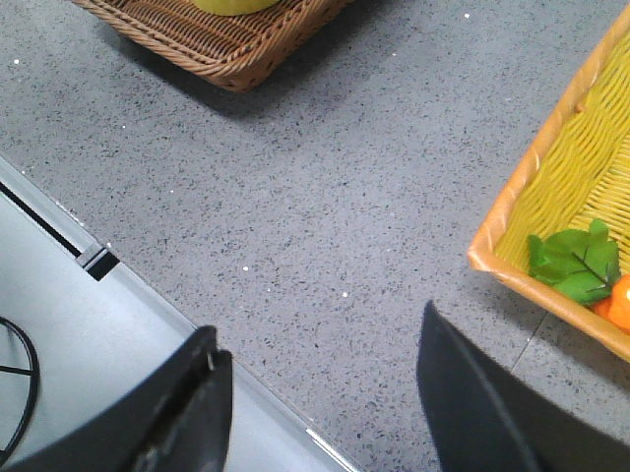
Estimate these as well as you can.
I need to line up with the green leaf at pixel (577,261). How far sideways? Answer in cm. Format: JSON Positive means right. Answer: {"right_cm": 14.5}
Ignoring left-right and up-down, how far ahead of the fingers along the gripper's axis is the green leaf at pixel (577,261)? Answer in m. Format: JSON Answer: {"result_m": 0.153}
